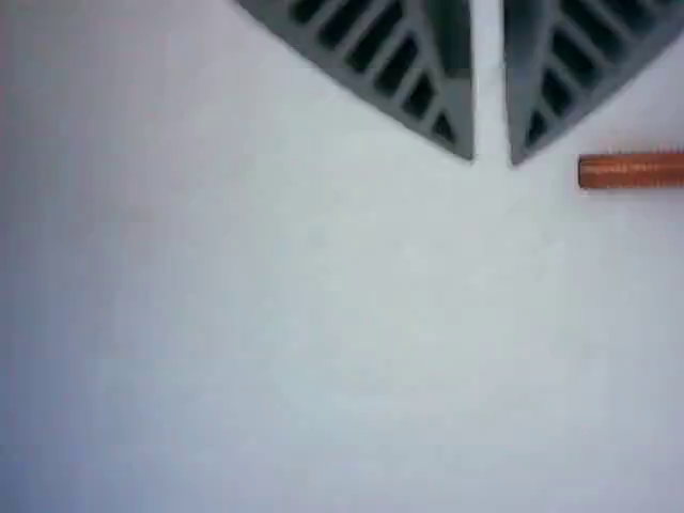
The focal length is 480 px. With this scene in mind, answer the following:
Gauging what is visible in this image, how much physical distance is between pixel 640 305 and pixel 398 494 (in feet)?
0.588

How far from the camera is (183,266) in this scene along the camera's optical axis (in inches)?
10.92

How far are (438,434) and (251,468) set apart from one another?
9.7cm

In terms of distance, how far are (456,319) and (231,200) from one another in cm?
15.2

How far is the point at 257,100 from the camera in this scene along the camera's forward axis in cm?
32.2

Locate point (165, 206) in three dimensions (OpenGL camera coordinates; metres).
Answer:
(-0.106, 0.030, -0.291)

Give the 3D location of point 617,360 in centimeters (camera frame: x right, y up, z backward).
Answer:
(15.5, -5.9, -27.3)

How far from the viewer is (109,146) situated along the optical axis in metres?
0.303

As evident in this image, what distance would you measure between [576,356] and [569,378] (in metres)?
0.014

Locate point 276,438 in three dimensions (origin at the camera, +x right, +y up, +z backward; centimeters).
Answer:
(-3.3, -9.2, -24.6)

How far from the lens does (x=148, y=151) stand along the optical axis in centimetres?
30.4

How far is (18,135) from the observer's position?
0.303 metres

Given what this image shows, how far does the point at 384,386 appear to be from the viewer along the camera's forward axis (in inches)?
10.21

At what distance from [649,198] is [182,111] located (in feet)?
1.010

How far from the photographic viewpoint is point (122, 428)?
0.795 ft

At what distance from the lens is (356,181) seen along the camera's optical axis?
306 millimetres

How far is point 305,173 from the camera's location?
12.05 inches

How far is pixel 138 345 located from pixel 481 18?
0.293 m
